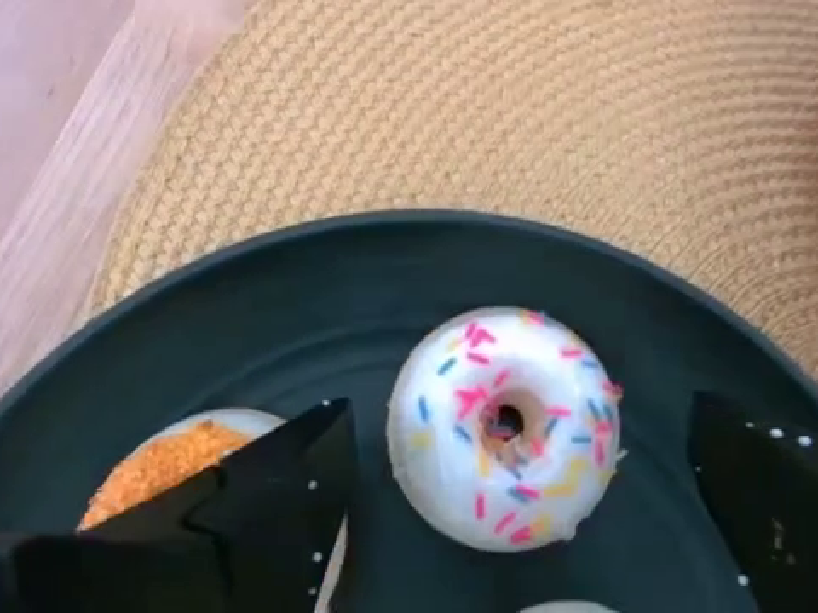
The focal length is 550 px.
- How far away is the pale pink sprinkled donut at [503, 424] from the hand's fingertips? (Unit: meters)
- 0.010 meters
